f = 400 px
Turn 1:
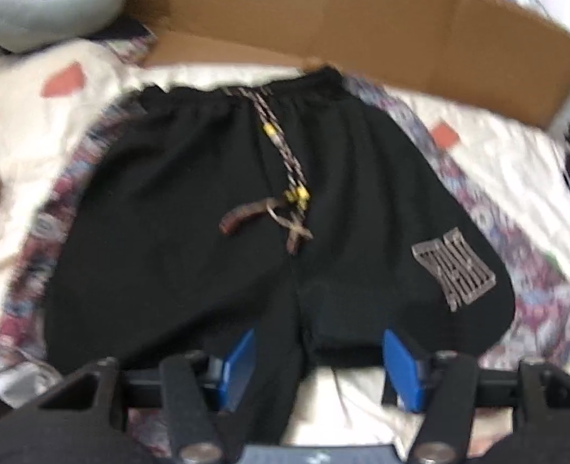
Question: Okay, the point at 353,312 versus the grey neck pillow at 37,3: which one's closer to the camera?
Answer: The point at 353,312

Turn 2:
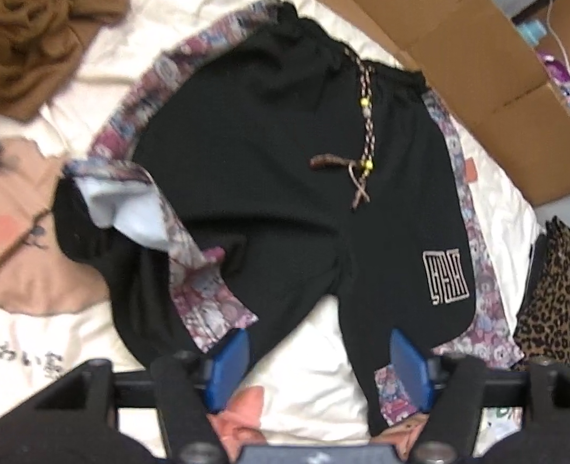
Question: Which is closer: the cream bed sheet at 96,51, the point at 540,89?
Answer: The cream bed sheet at 96,51

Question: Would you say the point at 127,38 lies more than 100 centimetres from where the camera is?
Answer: Nope

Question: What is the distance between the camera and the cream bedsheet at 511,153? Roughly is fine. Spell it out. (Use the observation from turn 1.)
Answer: Fifty-three centimetres

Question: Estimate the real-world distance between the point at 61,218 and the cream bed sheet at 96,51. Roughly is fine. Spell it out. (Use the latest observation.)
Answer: Twenty centimetres

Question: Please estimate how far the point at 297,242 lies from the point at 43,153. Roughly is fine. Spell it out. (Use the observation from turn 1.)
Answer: Thirty-four centimetres

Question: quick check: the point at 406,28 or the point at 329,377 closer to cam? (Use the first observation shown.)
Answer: The point at 329,377

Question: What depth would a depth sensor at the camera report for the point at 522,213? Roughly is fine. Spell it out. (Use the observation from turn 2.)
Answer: Sixty-six centimetres

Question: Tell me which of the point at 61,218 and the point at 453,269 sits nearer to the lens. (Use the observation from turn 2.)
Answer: The point at 61,218

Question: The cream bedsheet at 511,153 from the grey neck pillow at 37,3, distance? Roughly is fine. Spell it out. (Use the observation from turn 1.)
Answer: Seventy-five centimetres

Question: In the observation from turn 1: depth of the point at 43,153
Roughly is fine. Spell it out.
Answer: Forty-three centimetres

